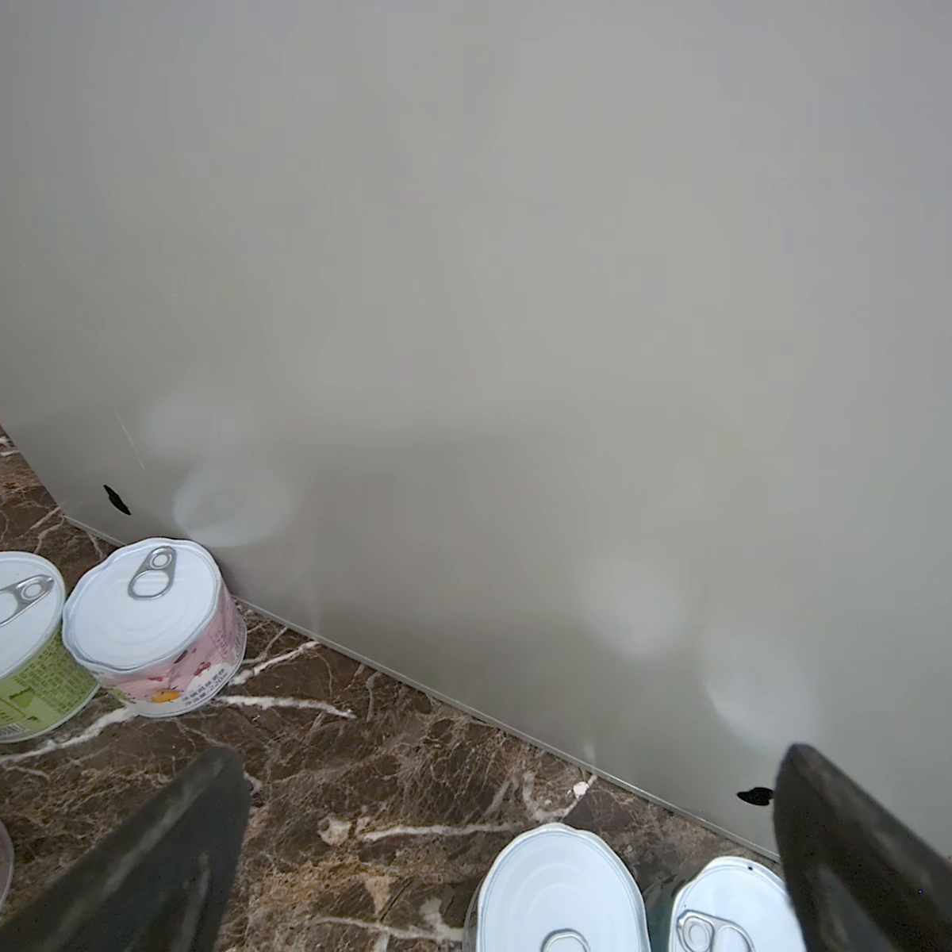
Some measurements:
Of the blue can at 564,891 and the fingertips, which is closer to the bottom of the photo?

The blue can at 564,891

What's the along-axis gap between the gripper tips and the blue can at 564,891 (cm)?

7.1 cm

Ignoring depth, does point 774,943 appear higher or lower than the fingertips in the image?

Lower

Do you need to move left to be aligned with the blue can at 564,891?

No

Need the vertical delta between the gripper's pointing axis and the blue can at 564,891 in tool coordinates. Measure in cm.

16.8 cm down

